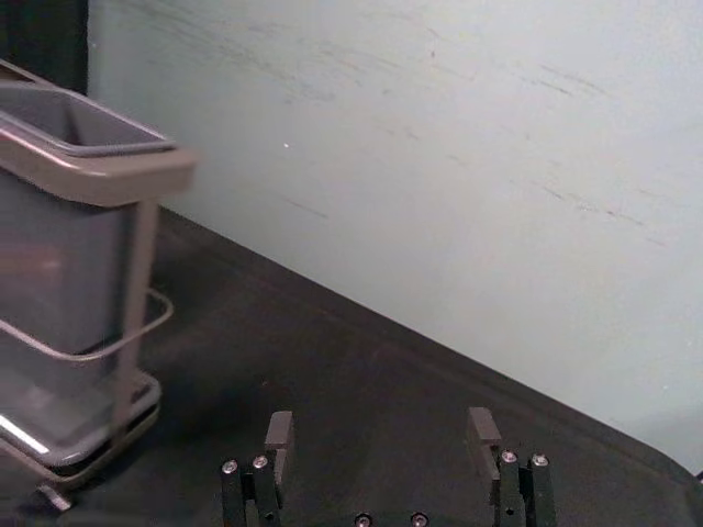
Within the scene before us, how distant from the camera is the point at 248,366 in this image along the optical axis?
32.0cm

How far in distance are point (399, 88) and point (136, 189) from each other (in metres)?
0.56

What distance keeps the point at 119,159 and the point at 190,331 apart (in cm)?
20.9

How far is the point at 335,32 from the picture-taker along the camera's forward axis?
63.8 cm

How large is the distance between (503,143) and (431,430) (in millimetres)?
448

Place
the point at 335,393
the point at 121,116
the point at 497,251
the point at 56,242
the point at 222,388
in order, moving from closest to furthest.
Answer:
the point at 56,242 < the point at 121,116 < the point at 222,388 < the point at 335,393 < the point at 497,251

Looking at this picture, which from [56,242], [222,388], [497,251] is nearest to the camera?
[56,242]

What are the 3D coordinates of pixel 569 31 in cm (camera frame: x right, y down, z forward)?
(28.0, -29.9, 54.9)

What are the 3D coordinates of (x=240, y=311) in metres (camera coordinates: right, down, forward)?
(-0.095, 0.040, 0.372)

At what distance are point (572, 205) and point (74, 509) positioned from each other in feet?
2.11

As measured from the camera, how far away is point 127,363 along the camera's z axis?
0.653 ft

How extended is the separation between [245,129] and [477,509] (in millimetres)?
653

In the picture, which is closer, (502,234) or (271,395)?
(271,395)

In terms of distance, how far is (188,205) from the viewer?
823 millimetres

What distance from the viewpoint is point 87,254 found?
0.16 meters

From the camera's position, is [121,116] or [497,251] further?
[497,251]

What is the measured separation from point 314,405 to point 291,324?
8.8 cm

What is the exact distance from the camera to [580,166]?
0.60 m

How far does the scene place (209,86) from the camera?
0.73 meters

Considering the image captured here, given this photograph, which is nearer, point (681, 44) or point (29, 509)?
point (29, 509)

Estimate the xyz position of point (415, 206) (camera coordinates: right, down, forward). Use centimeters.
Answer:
(10.3, -9.2, 69.0)

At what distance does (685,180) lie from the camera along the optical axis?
56.6 centimetres

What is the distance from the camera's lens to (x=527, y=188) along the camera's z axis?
0.63 m
